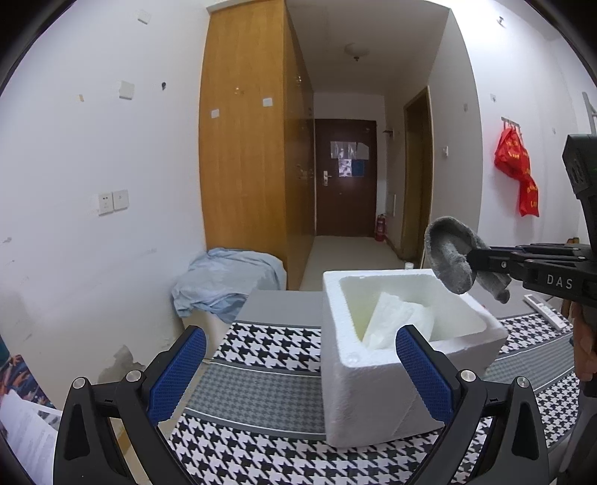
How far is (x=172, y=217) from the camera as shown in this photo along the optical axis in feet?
3.738

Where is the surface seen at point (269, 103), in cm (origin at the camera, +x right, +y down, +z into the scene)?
(-18.9, -95.3, 116.4)

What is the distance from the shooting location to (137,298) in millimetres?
874

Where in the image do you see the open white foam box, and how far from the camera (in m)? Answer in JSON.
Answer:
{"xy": [377, 388], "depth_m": 0.154}

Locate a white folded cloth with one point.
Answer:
(395,324)

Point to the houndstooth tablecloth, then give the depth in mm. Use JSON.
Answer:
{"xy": [269, 347], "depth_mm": 394}

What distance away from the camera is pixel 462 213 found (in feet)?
4.391

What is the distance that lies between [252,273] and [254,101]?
106.7cm

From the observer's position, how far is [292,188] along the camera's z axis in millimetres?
1615

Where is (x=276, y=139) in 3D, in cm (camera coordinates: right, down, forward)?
(-14.3, -72.1, 124.4)

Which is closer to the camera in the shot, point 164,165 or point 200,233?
point 164,165

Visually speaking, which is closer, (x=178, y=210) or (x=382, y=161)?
(x=178, y=210)

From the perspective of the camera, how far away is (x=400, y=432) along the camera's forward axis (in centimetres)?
19.0

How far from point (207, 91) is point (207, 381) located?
1647 mm

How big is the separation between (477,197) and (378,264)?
1.677 m

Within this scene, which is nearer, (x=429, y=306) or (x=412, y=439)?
(x=412, y=439)

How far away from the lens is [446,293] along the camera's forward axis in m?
0.250

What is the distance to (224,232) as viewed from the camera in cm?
149.6

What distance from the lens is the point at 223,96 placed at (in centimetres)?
116.2

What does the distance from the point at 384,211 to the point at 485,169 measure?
8.878 ft
